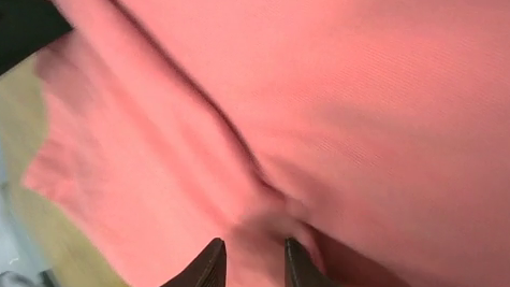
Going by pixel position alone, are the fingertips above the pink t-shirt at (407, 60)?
No

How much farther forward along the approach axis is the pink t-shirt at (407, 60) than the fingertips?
7 mm

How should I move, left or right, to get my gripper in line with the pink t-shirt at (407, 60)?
Right

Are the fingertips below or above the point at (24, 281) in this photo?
Above

